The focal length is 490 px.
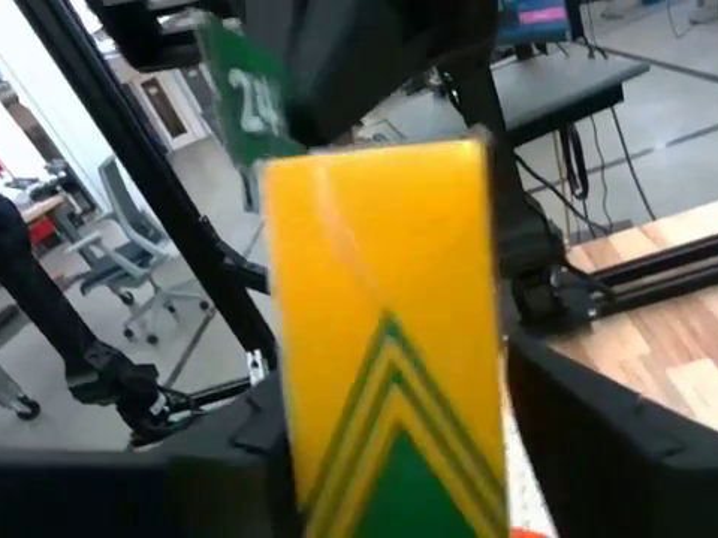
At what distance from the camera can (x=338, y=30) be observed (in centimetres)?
9.0

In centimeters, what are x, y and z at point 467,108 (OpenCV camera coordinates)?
(11.3, -16.7, 49.9)

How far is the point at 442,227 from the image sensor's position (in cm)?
6.3

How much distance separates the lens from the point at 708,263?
57.7 cm

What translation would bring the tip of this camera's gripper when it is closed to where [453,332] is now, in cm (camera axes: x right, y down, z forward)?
(-0.2, -1.1, -4.5)

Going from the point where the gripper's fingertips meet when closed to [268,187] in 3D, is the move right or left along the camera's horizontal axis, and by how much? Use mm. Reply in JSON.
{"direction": "left", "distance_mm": 27}

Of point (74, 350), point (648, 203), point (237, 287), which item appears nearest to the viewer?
point (237, 287)

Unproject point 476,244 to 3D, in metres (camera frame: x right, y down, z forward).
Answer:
(0.015, -0.003, 0.063)

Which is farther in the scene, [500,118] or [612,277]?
[612,277]

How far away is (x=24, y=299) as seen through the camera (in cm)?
65.7

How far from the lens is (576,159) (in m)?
1.40

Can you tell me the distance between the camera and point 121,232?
3458 millimetres

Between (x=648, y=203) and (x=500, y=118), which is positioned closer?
(x=500, y=118)

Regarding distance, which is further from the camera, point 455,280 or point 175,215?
point 175,215

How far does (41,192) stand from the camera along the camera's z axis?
3.72m

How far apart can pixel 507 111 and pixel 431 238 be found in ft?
3.43

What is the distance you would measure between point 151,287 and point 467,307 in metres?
3.80

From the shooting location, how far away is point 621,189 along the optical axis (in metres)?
2.45

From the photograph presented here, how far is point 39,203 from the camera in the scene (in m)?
3.63

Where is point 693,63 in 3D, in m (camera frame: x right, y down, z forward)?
(2.549, -1.569, 3.570)

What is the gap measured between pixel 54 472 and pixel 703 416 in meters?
0.54

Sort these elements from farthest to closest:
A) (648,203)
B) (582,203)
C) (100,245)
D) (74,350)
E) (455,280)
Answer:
(100,245), (648,203), (582,203), (74,350), (455,280)

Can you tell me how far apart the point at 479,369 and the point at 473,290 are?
11 millimetres

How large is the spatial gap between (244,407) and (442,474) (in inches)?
1.15

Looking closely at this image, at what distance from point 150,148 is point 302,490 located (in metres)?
0.53

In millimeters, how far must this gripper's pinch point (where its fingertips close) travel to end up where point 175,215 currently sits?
505

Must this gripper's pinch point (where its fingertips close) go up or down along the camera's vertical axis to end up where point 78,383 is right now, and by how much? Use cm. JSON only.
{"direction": "down", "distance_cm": 14.0}
